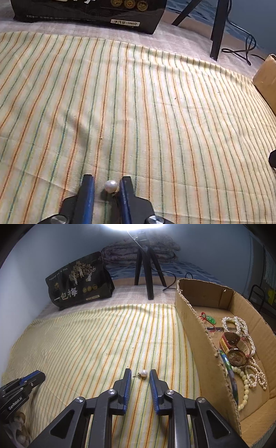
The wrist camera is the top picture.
**How far away does the pearl earring at (110, 186) sit from the point where this was shot? Round it.**
12cm.

**distance from camera to point (171, 57)? Round it.**
About 26cm from the camera.

**Guess how far point (28, 36) is from the lens. Round it.**
Around 20cm.

**What distance separates point (14, 72) from the camera? Round it.**
Depth: 16cm.

